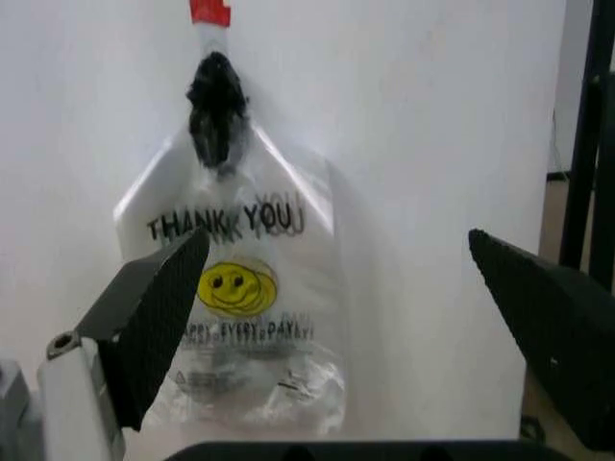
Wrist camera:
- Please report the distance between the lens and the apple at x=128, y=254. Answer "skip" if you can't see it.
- skip
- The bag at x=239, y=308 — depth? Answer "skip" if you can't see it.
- Somewhere near 50.3 centimeters.
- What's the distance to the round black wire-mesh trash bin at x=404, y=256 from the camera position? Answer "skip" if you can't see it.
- skip
